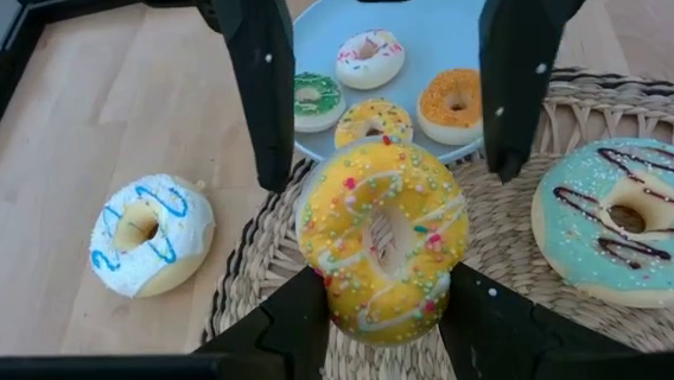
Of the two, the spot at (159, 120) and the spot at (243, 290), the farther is the spot at (159, 120).
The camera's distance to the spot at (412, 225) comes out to 8.9 centimetres.
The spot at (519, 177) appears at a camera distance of 21.6 centimetres.
